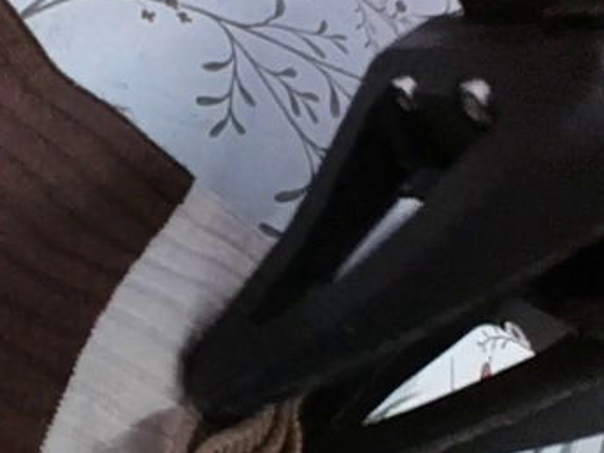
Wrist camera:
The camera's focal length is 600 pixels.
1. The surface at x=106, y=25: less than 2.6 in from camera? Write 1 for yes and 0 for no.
0
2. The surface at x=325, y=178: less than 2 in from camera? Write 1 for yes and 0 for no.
0
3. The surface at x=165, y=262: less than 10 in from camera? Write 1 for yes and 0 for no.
1
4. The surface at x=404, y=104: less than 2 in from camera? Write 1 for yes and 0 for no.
0
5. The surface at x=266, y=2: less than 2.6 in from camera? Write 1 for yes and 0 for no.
0
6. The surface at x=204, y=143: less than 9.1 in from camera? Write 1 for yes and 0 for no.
1
